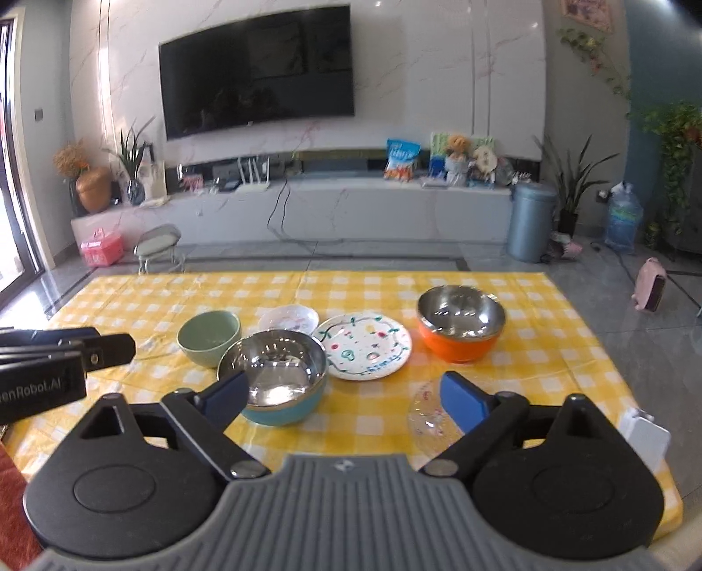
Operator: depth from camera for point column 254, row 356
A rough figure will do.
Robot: 15 in.
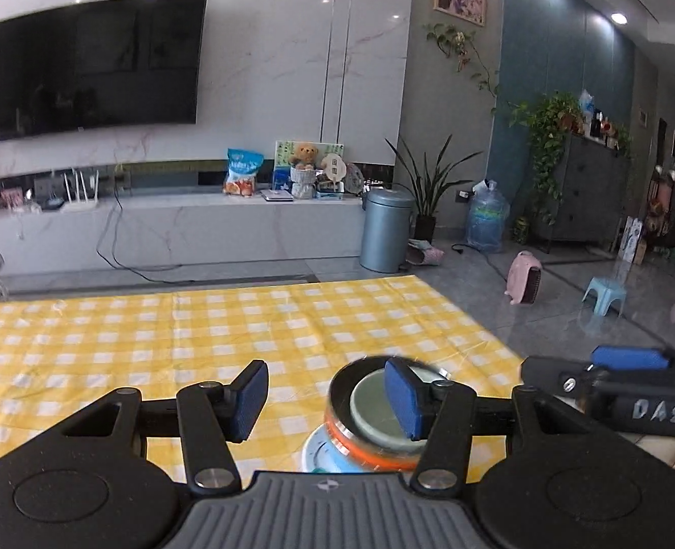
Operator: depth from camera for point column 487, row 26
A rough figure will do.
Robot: 81 in.
